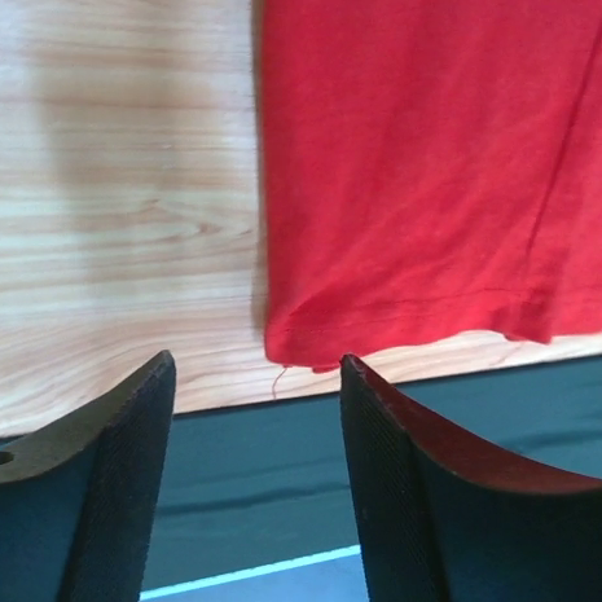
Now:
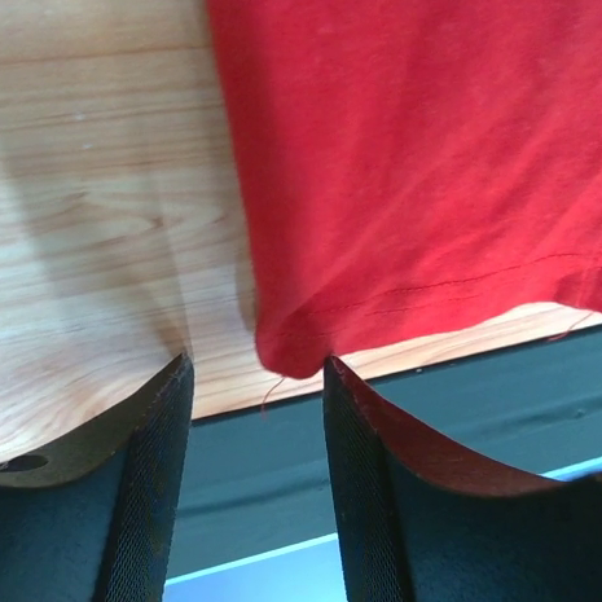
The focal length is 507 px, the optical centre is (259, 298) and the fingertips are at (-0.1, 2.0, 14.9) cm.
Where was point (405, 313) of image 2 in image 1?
[379, 325]
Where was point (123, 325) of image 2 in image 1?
[161, 311]
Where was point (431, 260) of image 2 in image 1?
[398, 282]
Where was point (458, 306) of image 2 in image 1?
[418, 322]
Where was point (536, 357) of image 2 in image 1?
[482, 388]
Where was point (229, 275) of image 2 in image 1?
[248, 278]
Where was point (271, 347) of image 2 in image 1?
[278, 340]
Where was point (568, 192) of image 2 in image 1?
[495, 239]
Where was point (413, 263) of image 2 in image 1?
[384, 282]
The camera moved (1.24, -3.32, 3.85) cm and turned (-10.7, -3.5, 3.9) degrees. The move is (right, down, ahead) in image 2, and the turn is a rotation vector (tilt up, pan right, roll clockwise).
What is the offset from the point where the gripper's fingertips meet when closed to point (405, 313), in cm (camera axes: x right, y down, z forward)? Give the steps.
In image 1: (379, 325)
Lens distortion: small
Without the rotation = (379, 325) rotated by (10.7, 3.5, -3.9) degrees = (412, 220)
Parallax in y = 220 - 313 = -93 px
Pixels from centre = 220 - 298 = -78 px
Depth = (focal length * move down - pixels from centre * move ahead) / parallax = (507 * (-3.32) - (-78) * 3.85) / (-93) = (-1683.24 - (-300.3)) / (-93) = -1382.94 / (-93) = 14.9 cm
Right of the camera = (x - centre x) * depth / focal length = (405 - 259) * 14.9 / 507 = 4.3 cm
Down from the camera = (y - centre y) * depth / focal length = (313 - 298) * 14.9 / 507 = 0.4 cm
From the fingertips = (right, down, depth) - fingertips = (4.3, 0.4, 14.9) - (-0.1, 2.0, 14.9) = (4.4, -1.6, 0.0) cm
Between the fingers? maybe
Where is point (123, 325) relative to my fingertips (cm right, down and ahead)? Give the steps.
In image 1: (161, 311)
Lens distortion: small
Without the rotation = (161, 311) rotated by (10.7, 3.5, -3.9) degrees = (190, 222)
Parallax in y = 222 - 325 = -103 px
Pixels from centre = 222 - 298 = -76 px
Depth = (focal length * move down - pixels from centre * move ahead) / parallax = (507 * (-3.32) - (-76) * 3.85) / (-103) = (-1683.24 - (-292.6)) / (-103) = -1390.64 / (-103) = 13.5 cm
Right of the camera = (x - centre x) * depth / focal length = (123 - 259) * 13.5 / 507 = -3.6 cm
Down from the camera = (y - centre y) * depth / focal length = (325 - 298) * 13.5 / 507 = 0.7 cm
From the fingertips = (right, down, depth) - fingertips = (-3.6, 0.7, 13.5) - (-0.1, 2.0, 14.9) = (-3.5, -1.3, -1.4) cm
Between the fingers? no
